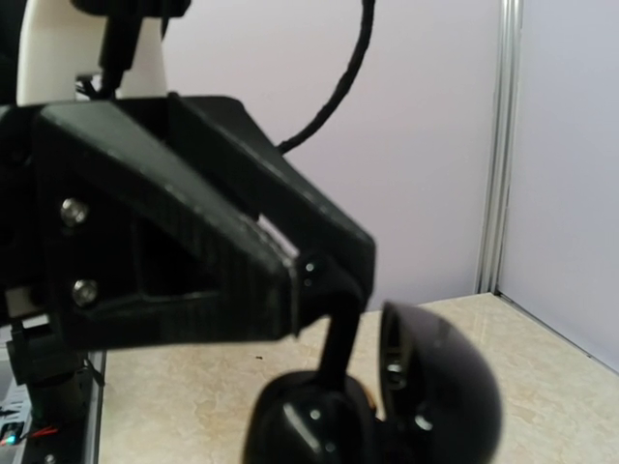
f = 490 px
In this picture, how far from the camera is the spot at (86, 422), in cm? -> 54.5 centimetres.
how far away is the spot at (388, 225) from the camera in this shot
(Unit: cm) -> 87.9 centimetres.
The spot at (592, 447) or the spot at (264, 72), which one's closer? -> The spot at (592, 447).
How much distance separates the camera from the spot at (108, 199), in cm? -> 11.5 centimetres.
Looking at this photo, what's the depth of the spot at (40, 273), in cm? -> 12.4 centimetres.
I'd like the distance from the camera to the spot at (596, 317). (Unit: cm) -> 72.0 centimetres.
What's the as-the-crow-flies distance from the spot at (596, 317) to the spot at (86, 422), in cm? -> 75.9 centimetres.
